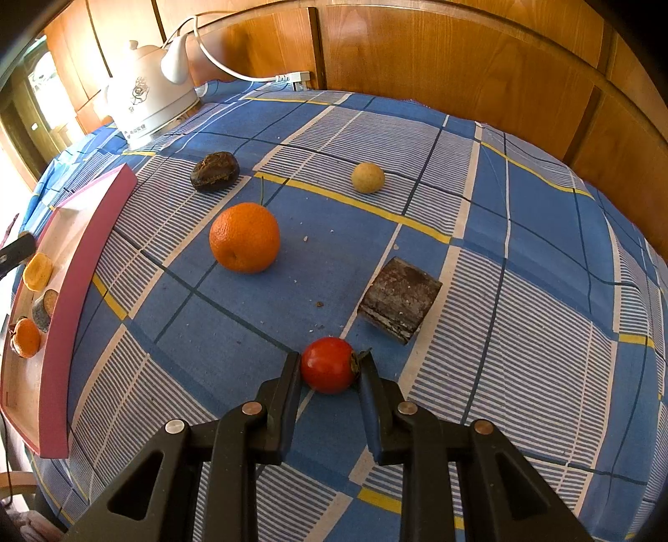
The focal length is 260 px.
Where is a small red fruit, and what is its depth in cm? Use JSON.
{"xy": [328, 365], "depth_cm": 10.5}
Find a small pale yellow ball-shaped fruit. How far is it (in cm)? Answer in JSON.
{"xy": [368, 177], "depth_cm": 16.4}
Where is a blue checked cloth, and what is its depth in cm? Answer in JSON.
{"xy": [522, 292], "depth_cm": 13.0}
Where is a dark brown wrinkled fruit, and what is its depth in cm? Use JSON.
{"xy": [215, 171], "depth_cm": 17.3}
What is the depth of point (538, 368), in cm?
10.8
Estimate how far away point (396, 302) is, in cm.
10.3
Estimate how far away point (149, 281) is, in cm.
15.0
